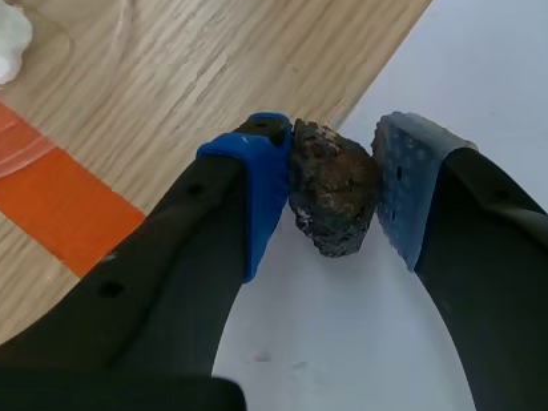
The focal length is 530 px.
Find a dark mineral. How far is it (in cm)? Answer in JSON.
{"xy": [337, 177], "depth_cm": 11.9}
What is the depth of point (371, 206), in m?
0.127
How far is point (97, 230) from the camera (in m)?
0.123
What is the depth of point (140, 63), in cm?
13.4
